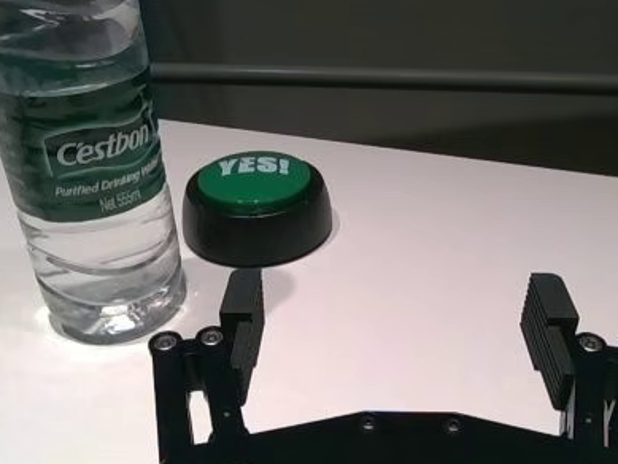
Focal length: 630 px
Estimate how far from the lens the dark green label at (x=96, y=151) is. 9.3 in
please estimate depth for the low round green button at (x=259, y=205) 12.5 in
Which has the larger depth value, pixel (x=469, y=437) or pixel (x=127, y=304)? Pixel (x=127, y=304)
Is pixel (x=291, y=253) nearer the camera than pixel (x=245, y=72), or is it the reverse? Pixel (x=291, y=253)
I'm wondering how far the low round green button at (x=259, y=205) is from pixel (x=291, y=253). 1.2 in
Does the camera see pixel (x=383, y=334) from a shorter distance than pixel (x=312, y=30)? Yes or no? Yes
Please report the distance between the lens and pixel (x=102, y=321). 10.8 in
